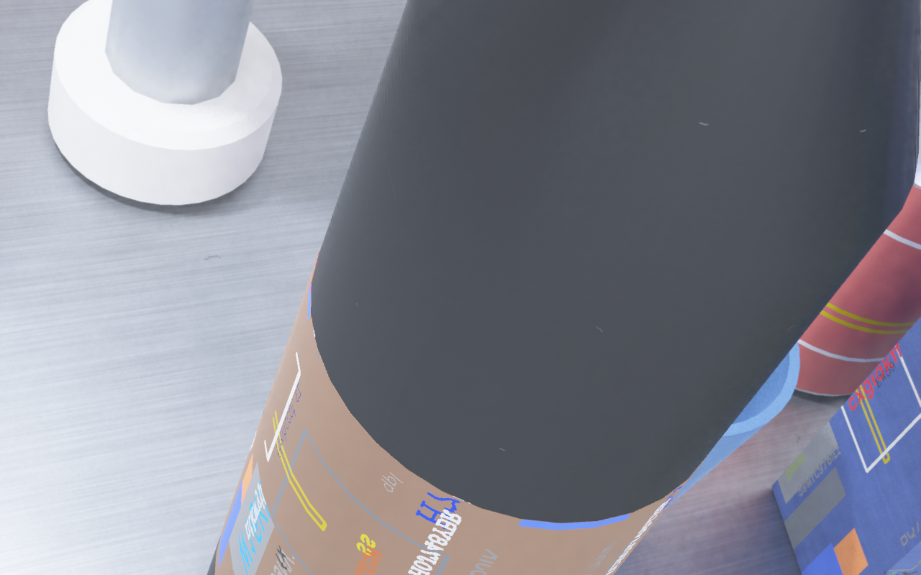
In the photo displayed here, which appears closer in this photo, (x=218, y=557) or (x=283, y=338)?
(x=218, y=557)

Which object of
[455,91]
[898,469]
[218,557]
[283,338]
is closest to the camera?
[455,91]

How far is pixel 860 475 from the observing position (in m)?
0.456

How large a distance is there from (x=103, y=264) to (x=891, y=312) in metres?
0.250

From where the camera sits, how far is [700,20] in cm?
21.1

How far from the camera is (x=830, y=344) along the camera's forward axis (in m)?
0.507

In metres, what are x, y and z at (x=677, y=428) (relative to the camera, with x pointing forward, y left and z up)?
(0.264, -0.037, -0.024)

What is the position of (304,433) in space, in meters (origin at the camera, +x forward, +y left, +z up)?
(0.305, 0.031, -0.029)

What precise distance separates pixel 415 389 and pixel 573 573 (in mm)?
63

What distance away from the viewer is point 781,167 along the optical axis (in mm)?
220

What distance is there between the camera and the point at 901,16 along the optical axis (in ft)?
0.726

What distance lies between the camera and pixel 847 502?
46.2 centimetres

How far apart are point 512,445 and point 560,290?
4.2 centimetres

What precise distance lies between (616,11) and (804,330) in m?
0.074

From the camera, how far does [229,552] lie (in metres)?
0.367

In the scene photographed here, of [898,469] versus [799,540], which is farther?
[799,540]

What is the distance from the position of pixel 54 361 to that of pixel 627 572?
0.183 metres

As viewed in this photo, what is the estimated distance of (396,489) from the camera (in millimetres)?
288

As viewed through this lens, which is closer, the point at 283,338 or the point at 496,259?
the point at 496,259

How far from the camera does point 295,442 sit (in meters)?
0.311

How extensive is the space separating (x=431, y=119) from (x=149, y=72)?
25.8 cm

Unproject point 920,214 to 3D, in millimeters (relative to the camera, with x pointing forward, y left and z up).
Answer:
(457, -137, 22)

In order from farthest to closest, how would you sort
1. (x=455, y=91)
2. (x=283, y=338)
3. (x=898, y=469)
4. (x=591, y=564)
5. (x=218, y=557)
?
(x=283, y=338)
(x=898, y=469)
(x=218, y=557)
(x=591, y=564)
(x=455, y=91)
